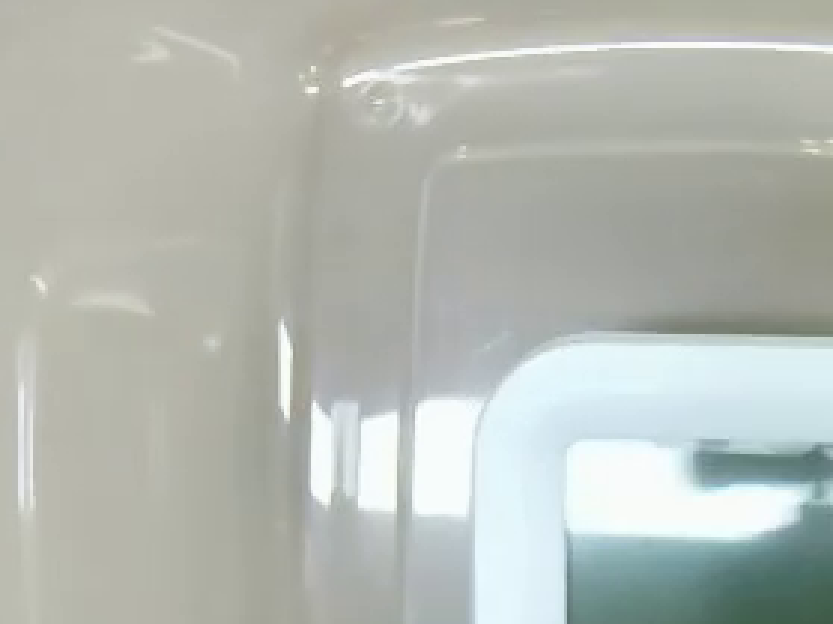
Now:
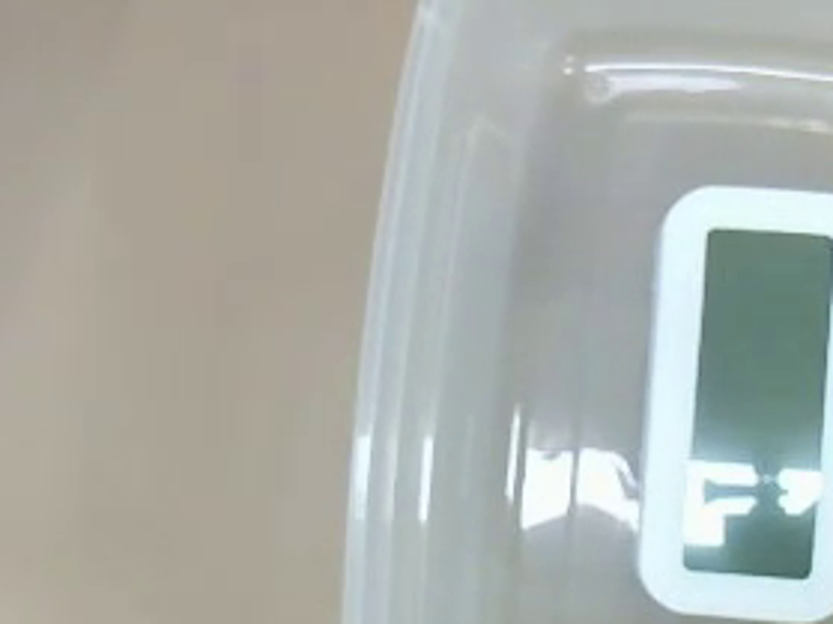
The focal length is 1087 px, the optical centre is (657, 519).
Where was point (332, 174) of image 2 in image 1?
[0, 309]
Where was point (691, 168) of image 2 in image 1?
[581, 250]
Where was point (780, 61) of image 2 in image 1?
[745, 18]
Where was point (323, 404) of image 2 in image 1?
out of view
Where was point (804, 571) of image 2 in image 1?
out of view
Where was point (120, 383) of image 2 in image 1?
out of view
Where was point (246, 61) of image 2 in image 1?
out of view
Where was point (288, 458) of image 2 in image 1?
out of view
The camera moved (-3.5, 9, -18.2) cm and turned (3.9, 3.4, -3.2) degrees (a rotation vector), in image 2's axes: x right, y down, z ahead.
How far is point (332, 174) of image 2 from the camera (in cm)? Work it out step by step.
Same point in image 1: (0, 309)
Lens distortion: too large to triangulate
Depth by eye ≈ 38.8 cm
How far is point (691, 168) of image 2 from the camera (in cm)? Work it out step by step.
Same point in image 1: (581, 250)
Lens distortion: too large to triangulate
Depth by eye ≈ 37.8 cm
